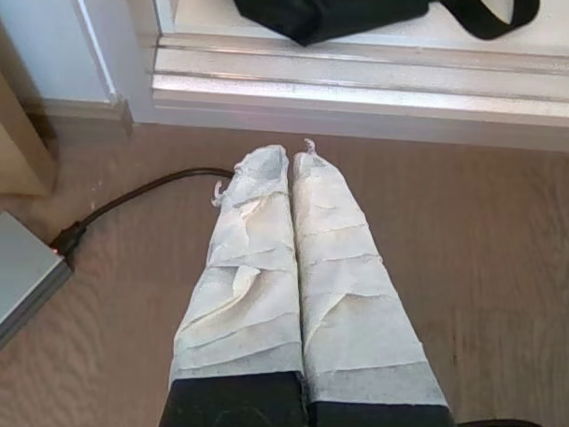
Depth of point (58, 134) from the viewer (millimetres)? 795
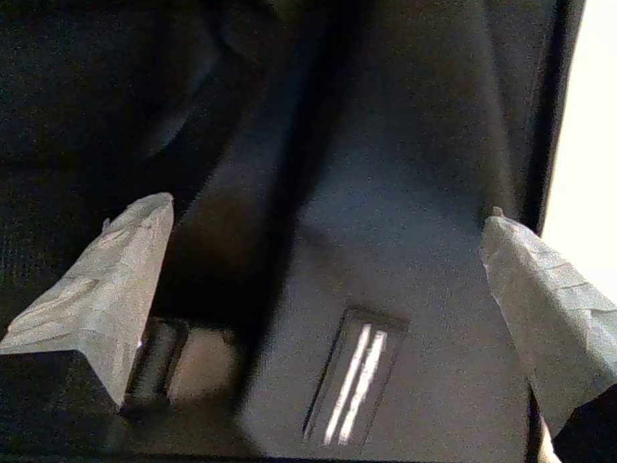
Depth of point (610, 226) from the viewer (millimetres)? 307
